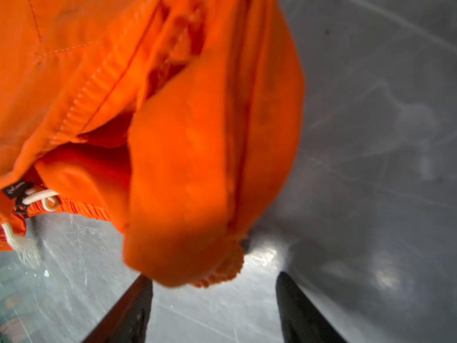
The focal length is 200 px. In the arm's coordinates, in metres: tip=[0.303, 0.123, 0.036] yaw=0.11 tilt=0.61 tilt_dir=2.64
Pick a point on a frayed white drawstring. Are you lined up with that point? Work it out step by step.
Frayed white drawstring: pixel (22, 244)
Going straight down, the gripper lands at: (228, 257)
Error right in the picture ≈ -0.232 m
Error up in the picture ≈ -0.039 m, ignoring height (the point only appears above the landing spot because of the viewpoint)
Picture right, in the arm's axes = (cos(yaw), sin(yaw)) = (cos(0.11), sin(0.11)) = (0.994, 0.110)
Picture up, in the arm's axes = (-sin(yaw), cos(yaw)) = (-0.110, 0.994)
Move = error right × picture right + error up × picture up = -0.232 × (0.994, 0.110) + (-0.039) × (-0.110, 0.994) = (-0.226, -0.064) m
Goal = tip + move = (0.303, 0.123) + (-0.226, -0.064) = (0.077, 0.059) m
Distance to move = √((-0.226)² + (-0.064)²) = 0.235 m
Lined up (within 0.02 m)? 0.235 ≥ 0.02, so no
